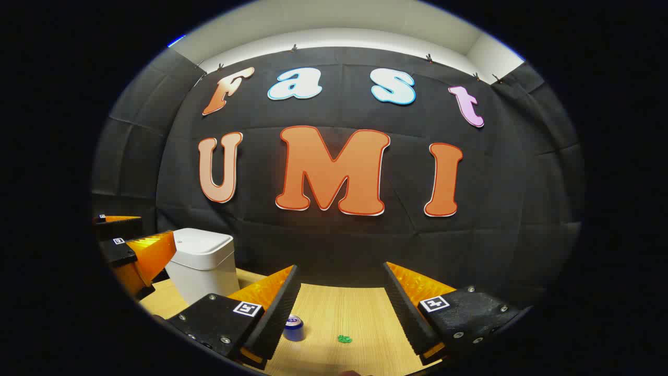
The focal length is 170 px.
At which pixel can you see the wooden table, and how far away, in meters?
(339, 310), 0.520 meters

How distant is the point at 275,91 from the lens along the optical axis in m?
0.652

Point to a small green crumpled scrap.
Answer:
(344,339)

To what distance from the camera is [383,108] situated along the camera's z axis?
0.667m

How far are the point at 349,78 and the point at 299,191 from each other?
69.9 centimetres

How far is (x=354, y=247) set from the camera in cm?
67.6

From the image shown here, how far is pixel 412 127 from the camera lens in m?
0.672

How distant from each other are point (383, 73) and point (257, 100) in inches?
27.74

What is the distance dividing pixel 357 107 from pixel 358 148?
23.6cm

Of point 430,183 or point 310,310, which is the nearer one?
point 310,310

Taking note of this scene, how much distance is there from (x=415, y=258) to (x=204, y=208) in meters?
1.066

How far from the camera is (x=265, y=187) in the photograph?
65.3 centimetres

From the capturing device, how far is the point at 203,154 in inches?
23.71

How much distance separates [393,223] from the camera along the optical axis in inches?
26.62

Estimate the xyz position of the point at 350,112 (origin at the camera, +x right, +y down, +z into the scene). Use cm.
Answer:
(7.2, -40.2, 66.2)

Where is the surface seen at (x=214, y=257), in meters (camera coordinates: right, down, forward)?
(-0.347, 0.214, 0.354)

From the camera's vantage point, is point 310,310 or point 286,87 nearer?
point 310,310

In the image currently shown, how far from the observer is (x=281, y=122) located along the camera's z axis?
2.124 feet

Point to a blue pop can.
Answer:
[294,328]
